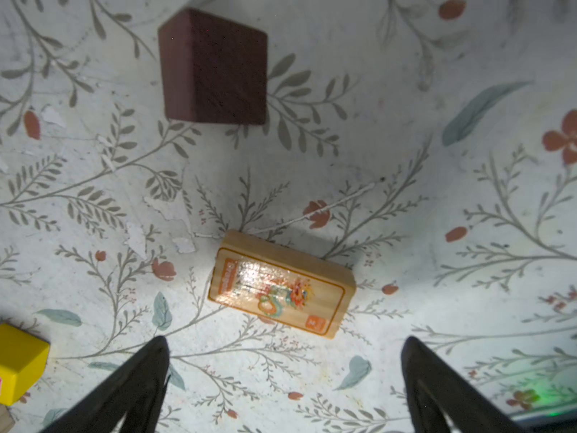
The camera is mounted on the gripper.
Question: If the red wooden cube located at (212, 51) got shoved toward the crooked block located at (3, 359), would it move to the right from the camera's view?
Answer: No.

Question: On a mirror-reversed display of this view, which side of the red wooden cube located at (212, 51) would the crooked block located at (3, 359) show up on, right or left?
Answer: Right.

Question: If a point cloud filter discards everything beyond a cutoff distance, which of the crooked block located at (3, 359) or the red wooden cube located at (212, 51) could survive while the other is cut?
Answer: The red wooden cube.

